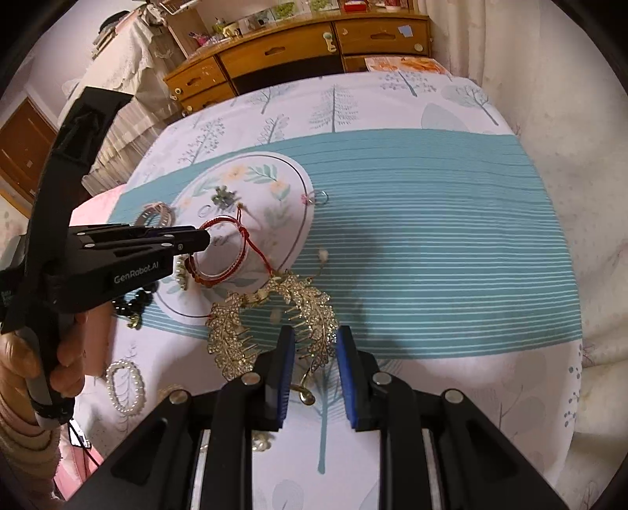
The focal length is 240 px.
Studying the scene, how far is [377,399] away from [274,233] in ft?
0.521

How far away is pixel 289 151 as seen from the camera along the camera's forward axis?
0.242m

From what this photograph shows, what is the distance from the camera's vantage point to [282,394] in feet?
0.241

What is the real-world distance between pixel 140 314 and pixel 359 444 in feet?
0.796

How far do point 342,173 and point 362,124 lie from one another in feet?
0.279

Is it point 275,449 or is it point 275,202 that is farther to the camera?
point 275,202

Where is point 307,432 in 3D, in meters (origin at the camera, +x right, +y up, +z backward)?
(-0.005, -0.106, -0.131)

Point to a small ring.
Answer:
[319, 198]

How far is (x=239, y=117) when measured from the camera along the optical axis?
31.8 centimetres

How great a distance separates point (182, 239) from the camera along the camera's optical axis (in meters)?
0.164

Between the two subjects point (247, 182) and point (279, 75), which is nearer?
point (247, 182)

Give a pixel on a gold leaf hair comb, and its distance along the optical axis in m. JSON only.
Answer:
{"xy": [275, 310], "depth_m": 0.160}

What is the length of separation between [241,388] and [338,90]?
14.95 inches

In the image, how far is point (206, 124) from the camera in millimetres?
347

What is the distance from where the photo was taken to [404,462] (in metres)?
0.041

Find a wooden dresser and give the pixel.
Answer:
[298, 47]

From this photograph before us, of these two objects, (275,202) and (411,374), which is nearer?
(411,374)

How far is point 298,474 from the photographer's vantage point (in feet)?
0.391

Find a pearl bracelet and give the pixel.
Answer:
(126, 387)

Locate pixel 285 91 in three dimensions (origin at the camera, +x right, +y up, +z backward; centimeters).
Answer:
(-4.9, 30.0, -32.0)

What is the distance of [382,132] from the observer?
222 millimetres
